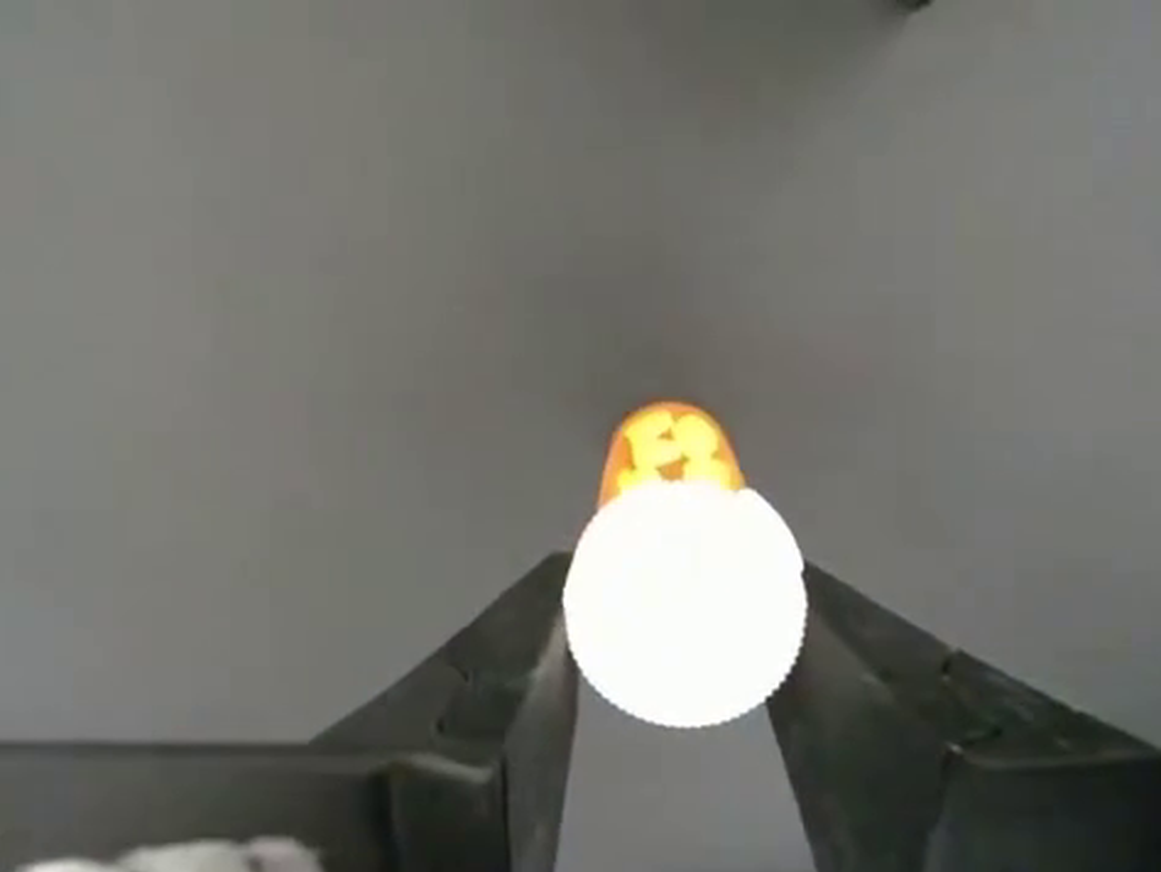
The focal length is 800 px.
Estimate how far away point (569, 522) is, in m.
0.164
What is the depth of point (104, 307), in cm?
16.1
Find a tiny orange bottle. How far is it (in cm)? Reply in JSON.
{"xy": [684, 576], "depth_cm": 8.6}
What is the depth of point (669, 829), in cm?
17.6
